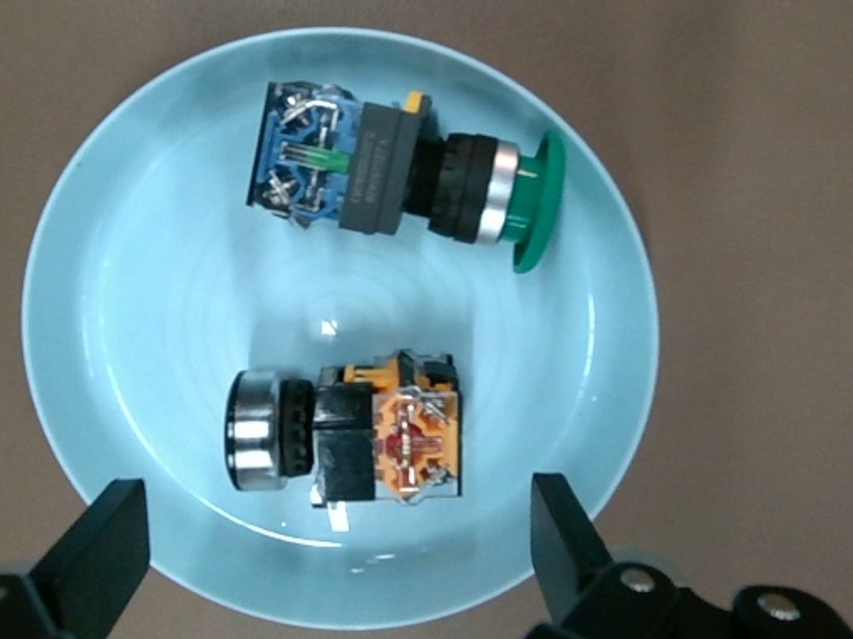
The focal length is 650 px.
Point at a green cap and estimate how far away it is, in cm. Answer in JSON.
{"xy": [537, 202], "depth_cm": 16.3}
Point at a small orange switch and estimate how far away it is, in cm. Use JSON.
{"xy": [346, 438], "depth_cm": 18.0}
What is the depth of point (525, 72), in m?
0.188
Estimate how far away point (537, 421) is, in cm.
20.9
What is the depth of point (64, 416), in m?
0.199
